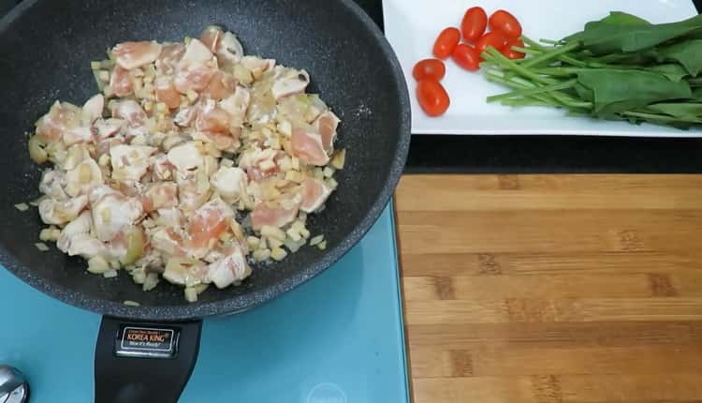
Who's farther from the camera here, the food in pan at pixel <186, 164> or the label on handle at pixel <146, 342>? food in pan
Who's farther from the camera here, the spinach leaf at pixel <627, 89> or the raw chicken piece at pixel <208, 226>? spinach leaf
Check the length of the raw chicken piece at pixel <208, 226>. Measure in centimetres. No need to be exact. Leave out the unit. 4
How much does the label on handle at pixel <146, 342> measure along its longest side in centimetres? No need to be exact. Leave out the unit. 4
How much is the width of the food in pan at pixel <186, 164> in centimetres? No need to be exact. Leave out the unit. 22
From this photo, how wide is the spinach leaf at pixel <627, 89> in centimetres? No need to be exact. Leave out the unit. 3
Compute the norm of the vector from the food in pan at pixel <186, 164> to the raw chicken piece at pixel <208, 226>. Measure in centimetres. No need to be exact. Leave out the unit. 6
